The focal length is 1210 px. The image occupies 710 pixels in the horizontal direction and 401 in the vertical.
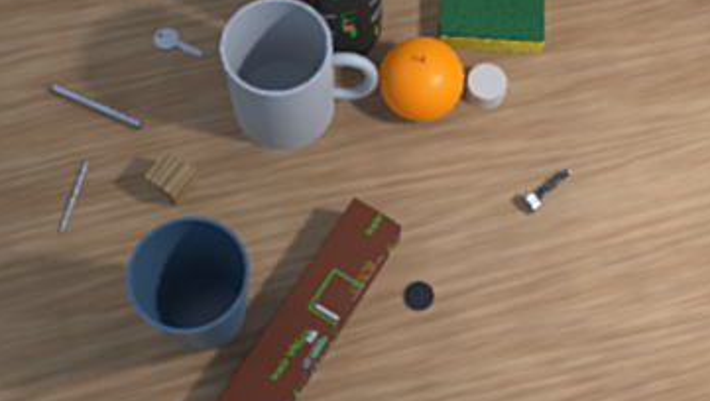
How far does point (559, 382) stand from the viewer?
97.2 centimetres

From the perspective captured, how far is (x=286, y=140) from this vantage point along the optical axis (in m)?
1.022

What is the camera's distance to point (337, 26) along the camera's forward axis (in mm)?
996

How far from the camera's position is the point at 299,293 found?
95.7 centimetres

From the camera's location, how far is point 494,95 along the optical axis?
103.3 centimetres

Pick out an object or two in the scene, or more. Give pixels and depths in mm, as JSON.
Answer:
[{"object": "sponge", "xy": [492, 12], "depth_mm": 1054}]
